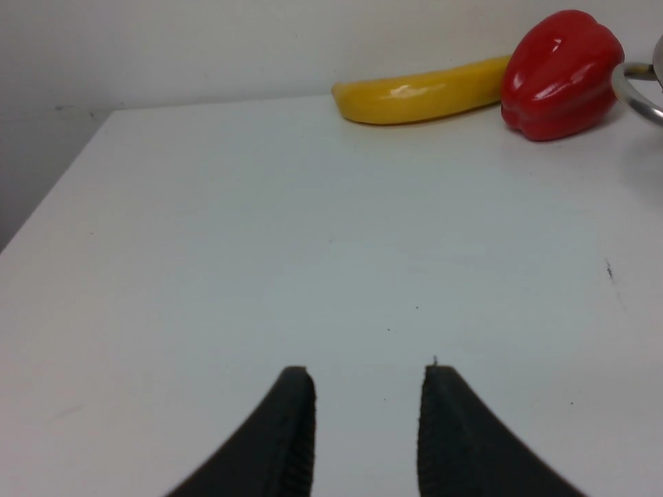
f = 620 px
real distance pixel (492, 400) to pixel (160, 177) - 315 mm.
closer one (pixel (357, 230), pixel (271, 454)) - Pixel (271, 454).
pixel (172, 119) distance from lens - 565 mm.
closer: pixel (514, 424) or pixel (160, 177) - Pixel (514, 424).
